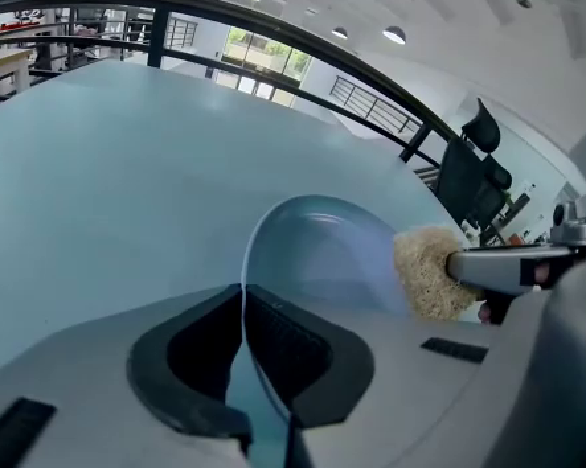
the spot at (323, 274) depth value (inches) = 7.4
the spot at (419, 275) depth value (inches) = 7.2
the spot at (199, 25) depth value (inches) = 134.5
